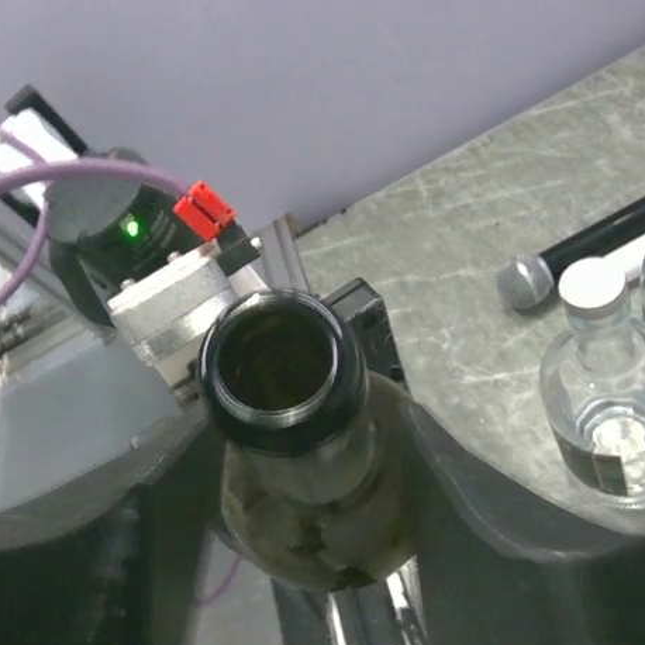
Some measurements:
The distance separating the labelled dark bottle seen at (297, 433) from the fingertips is 4.8 centimeters.
